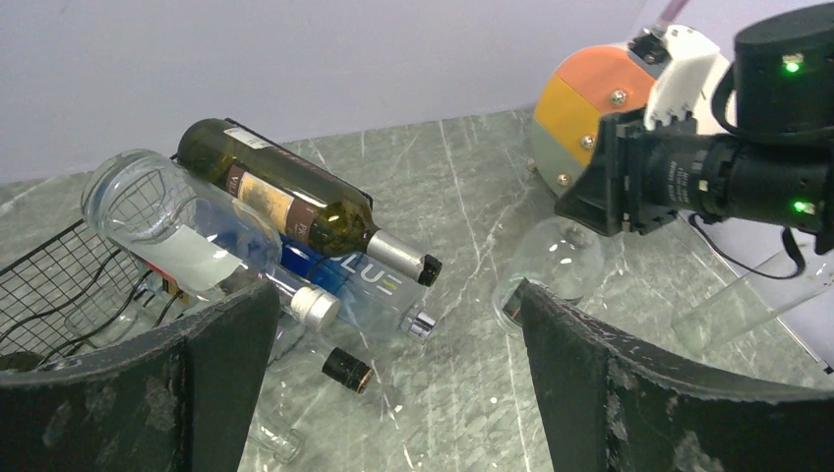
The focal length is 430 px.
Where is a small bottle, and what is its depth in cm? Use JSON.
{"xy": [151, 206], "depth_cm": 37.7}
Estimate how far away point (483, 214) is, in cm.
66.5
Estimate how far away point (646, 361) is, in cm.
8.1
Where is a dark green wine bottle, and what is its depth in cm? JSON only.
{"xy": [317, 208], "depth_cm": 39.8}
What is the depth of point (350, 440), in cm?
44.3
